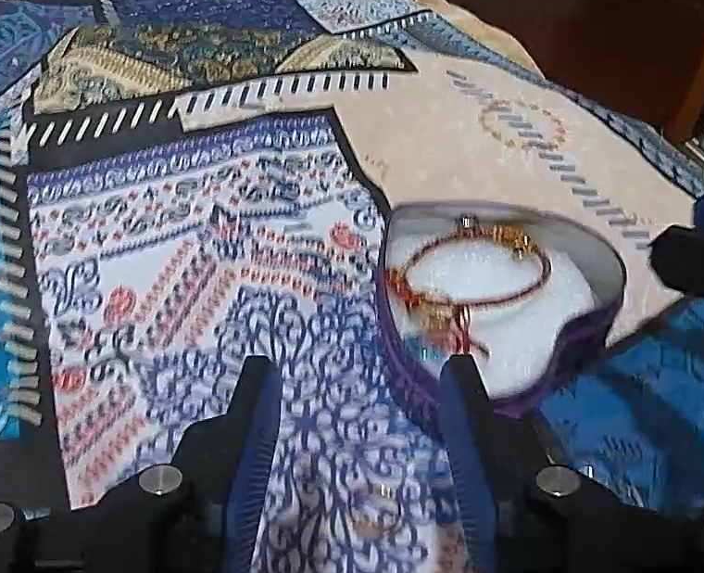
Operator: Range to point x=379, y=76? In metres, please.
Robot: 0.338
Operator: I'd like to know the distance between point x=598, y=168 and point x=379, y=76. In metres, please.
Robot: 0.145
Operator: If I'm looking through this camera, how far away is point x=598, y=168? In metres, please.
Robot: 0.297
